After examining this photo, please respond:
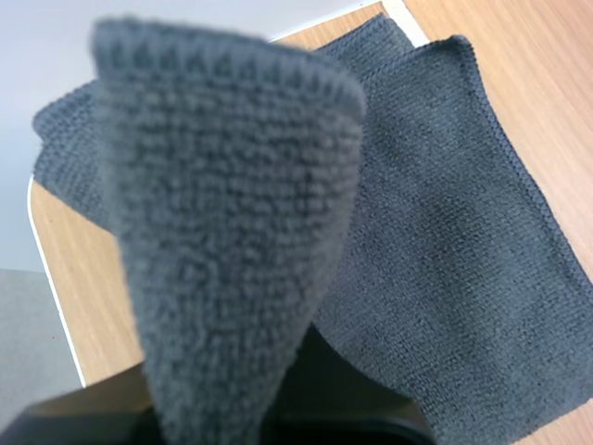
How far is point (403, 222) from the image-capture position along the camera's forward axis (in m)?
0.172

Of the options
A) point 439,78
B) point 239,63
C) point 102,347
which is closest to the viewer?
point 239,63

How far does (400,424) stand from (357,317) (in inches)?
4.56

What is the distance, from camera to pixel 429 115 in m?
0.182

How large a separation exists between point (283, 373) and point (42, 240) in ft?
0.507

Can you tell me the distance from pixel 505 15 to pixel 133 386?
0.247 m

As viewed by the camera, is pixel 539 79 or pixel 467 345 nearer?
pixel 467 345

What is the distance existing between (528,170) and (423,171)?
5.4 centimetres

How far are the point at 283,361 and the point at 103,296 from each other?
0.126 meters

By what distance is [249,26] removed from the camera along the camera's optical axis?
7.03 inches

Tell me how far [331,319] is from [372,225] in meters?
0.048

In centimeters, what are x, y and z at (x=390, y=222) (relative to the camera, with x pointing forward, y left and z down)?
(17.3, -4.2, 0.1)

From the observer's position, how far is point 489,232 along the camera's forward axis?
0.173 metres

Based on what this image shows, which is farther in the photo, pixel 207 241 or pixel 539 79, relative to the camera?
pixel 539 79

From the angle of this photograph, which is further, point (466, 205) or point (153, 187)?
point (466, 205)

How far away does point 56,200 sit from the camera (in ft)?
0.561

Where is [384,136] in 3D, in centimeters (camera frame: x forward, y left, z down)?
(18.0, -4.1, -4.2)

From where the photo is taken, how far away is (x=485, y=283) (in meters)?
0.167

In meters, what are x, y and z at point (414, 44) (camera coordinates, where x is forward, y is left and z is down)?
(0.195, -0.061, -0.096)

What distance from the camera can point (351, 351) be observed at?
0.523 feet

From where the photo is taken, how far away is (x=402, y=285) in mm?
166

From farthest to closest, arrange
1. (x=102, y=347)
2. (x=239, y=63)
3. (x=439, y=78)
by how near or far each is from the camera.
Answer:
(x=439, y=78)
(x=102, y=347)
(x=239, y=63)

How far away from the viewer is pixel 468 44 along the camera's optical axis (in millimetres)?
191
